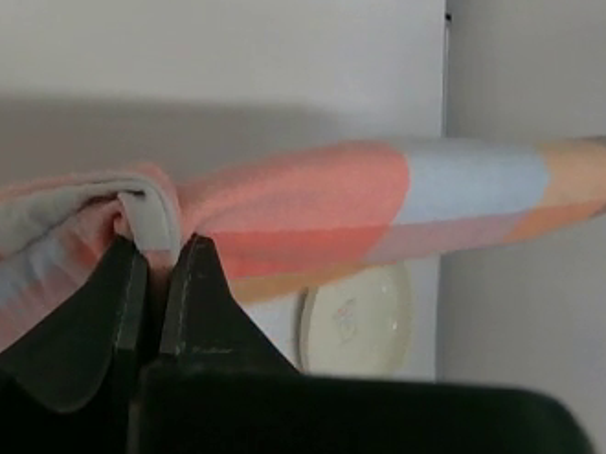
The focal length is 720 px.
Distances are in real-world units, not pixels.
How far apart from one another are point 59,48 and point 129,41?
2.63 inches

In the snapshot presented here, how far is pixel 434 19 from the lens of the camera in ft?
3.021

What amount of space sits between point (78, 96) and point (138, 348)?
43.8 centimetres

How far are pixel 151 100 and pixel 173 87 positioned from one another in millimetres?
27

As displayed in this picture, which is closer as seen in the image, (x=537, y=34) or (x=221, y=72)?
(x=221, y=72)

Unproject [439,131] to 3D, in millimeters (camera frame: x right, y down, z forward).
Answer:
(172, -124, 957)

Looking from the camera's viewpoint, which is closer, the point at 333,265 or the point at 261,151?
the point at 333,265

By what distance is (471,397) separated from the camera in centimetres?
3.6

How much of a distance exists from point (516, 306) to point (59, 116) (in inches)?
27.38

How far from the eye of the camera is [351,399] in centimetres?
3.5

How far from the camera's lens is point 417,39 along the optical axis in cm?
89.3

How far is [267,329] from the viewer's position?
70.0 cm

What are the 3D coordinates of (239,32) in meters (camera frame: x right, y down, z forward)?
(-0.056, -0.173, 0.632)

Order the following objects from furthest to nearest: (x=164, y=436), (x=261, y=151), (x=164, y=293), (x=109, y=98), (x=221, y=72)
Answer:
(x=261, y=151), (x=221, y=72), (x=109, y=98), (x=164, y=293), (x=164, y=436)

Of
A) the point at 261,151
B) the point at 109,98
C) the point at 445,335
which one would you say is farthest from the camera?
the point at 445,335

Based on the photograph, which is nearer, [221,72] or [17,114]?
[17,114]

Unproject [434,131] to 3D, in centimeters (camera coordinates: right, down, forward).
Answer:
(16.3, -12.2, 94.2)

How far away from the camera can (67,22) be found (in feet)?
1.575

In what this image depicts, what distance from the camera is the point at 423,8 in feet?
2.936

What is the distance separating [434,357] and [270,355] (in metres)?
0.952

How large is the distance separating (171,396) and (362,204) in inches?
6.50

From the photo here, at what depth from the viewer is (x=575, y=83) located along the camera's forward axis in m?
0.931

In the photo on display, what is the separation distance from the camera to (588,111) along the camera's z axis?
0.925 m
